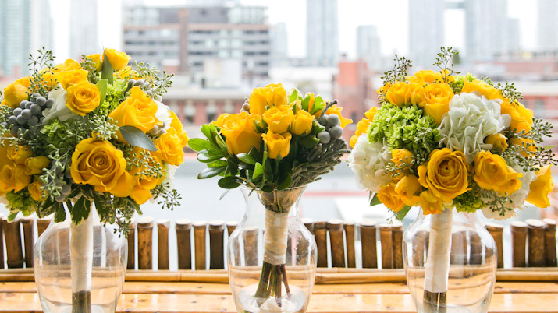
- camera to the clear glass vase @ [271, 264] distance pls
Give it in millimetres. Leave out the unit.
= 931
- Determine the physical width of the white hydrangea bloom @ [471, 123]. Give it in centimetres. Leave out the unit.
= 9.3
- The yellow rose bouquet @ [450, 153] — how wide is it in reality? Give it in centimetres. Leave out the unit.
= 26.6
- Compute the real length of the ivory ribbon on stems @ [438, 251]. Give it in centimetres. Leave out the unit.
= 11.7
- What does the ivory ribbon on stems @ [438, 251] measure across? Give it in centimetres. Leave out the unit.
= 3.1
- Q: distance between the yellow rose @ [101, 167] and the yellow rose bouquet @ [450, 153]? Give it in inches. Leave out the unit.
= 17.3
